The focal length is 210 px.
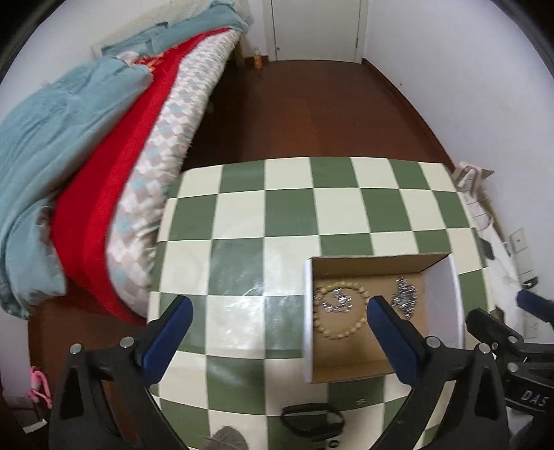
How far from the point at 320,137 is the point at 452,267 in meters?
0.964

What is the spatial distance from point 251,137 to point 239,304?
3.178 feet

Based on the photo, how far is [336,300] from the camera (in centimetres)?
24.3

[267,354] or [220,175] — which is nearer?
[267,354]

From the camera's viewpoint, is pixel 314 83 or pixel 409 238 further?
pixel 314 83

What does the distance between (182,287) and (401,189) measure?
370 mm

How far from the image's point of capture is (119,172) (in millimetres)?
314

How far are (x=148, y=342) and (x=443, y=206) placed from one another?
424 mm

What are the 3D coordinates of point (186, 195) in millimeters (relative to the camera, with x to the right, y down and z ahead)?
(-153, -66, 326)

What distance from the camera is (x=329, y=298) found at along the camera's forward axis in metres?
0.245

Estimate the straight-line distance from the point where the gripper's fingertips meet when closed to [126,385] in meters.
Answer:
0.102

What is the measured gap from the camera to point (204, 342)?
0.230 m

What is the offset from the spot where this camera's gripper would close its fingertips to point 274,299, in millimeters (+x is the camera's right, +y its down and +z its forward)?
(-6, 44, 121)

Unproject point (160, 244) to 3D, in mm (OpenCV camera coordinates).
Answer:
(-183, 15, 291)

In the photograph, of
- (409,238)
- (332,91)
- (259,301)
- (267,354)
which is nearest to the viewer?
(267,354)

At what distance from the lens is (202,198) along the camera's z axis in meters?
0.321

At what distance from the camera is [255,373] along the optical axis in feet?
0.697

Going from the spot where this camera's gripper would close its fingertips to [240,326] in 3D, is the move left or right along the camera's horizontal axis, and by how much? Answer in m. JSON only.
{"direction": "left", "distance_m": 0.047}

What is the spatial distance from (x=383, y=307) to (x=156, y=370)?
0.350 feet

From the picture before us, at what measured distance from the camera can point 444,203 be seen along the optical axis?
294 mm

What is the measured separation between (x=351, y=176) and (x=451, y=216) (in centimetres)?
20.1

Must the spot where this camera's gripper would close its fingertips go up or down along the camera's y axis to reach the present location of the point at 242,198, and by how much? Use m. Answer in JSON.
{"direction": "up", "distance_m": 0.090}

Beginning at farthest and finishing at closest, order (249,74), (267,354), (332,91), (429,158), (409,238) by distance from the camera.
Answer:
(249,74) > (332,91) > (429,158) > (409,238) > (267,354)

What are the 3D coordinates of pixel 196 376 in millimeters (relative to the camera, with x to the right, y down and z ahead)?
(-105, 179, 210)

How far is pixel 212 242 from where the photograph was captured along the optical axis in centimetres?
28.7

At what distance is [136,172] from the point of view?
33.6 centimetres

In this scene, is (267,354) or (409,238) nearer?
(267,354)
